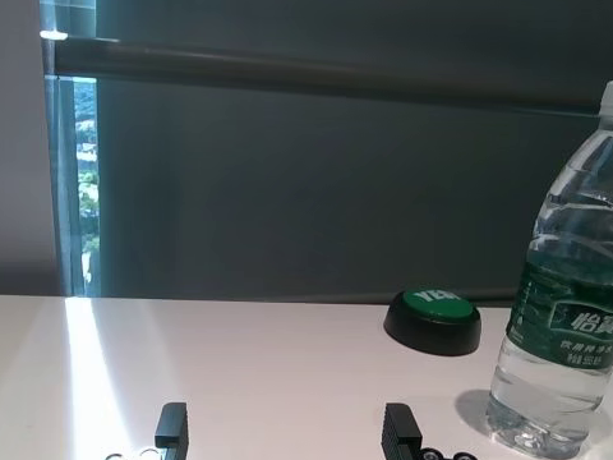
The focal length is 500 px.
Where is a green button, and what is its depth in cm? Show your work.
Location: (441, 304)
Edge pixels: (406, 304), (471, 304)
Size in the image = 471 - 406 = 65 px
True size ≈ 6.2 cm
Distance = focal length · true size / size in the image = 500 · 6.2 / 65 = 47.7 cm
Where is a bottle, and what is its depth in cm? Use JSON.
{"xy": [600, 221], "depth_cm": 26.6}
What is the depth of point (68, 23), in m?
0.83
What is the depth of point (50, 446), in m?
0.30
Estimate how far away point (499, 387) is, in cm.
32.6
